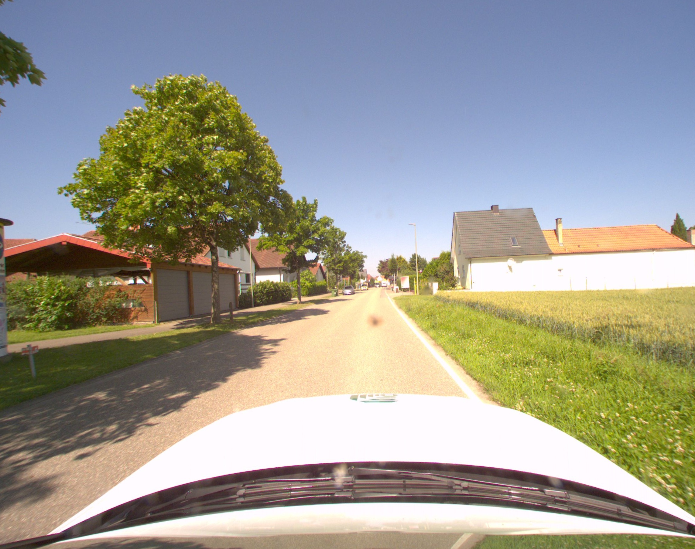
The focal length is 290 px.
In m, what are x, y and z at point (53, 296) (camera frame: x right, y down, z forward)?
(-12.03, 0.94, 13.13)

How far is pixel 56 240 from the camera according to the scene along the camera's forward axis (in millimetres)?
14144

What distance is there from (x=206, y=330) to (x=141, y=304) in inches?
237

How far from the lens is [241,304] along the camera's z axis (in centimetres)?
2376

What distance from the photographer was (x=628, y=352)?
4.86 meters

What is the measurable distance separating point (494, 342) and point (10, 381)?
9423 mm

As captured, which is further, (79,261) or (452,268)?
(452,268)

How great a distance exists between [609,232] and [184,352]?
41604mm

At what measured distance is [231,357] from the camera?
6.83 meters

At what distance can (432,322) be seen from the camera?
8899mm

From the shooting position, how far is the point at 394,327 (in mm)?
10193

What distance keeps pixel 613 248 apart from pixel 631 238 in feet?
9.37

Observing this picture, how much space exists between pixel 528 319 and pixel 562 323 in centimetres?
199

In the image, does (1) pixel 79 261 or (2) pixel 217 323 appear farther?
(1) pixel 79 261

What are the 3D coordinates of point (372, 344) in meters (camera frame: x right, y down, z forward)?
(0.66, 1.75, 7.37)

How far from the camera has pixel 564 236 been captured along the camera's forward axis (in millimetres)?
31746

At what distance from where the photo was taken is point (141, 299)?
15.2 m

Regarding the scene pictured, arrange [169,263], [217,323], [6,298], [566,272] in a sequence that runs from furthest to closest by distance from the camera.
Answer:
[566,272]
[169,263]
[217,323]
[6,298]

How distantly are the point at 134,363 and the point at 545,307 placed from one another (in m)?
11.8

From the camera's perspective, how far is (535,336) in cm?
656

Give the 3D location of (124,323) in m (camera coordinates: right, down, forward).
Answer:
(-10.79, 2.37, 15.22)

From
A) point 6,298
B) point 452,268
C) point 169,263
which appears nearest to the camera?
point 6,298

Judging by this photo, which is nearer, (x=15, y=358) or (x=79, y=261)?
(x=15, y=358)
